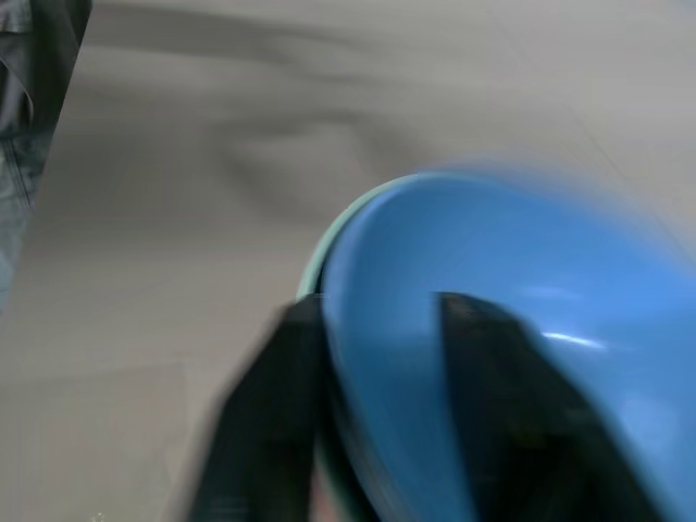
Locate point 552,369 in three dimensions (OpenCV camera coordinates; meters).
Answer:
(0.034, 0.018, 0.069)

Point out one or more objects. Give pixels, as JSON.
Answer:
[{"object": "blue bowl", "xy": [576, 288]}]

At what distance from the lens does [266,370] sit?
0.227ft

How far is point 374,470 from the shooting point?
7.8cm

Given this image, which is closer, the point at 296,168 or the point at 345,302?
the point at 345,302

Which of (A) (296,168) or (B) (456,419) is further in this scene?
(A) (296,168)

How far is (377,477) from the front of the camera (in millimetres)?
77

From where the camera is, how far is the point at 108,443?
14.6cm

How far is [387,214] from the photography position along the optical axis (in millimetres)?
112

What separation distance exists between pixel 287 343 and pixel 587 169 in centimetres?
33.0

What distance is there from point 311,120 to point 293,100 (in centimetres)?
2.3

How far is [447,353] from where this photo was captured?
8.3 centimetres

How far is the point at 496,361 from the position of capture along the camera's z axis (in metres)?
0.071

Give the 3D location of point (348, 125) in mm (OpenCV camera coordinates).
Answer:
(4, -92, 293)

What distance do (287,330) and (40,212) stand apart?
18.2 centimetres

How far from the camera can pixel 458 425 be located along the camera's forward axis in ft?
0.248
